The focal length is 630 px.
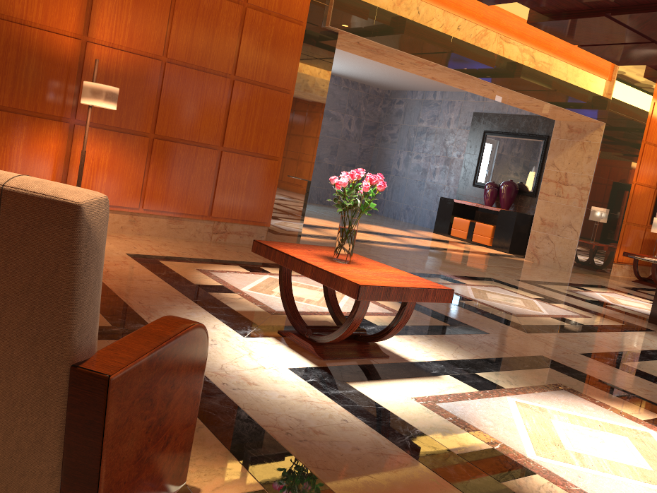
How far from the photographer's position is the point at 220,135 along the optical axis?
274 inches

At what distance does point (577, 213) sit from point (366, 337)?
8.67 meters

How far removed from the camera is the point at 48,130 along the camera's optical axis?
593 centimetres

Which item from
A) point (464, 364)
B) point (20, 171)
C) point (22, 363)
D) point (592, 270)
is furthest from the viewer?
point (592, 270)

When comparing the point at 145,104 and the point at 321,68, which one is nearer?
the point at 145,104

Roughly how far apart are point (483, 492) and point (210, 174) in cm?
525

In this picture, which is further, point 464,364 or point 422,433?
point 464,364

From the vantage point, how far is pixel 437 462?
261 centimetres

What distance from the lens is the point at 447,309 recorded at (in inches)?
231

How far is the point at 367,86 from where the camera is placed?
17.2 metres

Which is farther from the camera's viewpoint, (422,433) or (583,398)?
(583,398)

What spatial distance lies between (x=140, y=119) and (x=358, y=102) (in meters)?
11.4

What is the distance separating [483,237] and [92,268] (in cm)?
1263

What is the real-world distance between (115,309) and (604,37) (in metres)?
6.77

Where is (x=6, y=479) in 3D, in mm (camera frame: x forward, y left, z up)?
(1532, 782, -564)

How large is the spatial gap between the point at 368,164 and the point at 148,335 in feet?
54.0

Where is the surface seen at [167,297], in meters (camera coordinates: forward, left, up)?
(4.38, 1.13, -0.36)

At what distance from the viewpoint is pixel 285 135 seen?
7.46 meters

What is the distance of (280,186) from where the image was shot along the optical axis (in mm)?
7590

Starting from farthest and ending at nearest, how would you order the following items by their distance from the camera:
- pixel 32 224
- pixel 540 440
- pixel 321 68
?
1. pixel 321 68
2. pixel 540 440
3. pixel 32 224

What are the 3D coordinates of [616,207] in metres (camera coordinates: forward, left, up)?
(11.84, -5.44, 0.74)

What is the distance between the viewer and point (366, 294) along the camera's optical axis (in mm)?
3298

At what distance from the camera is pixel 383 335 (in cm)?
384
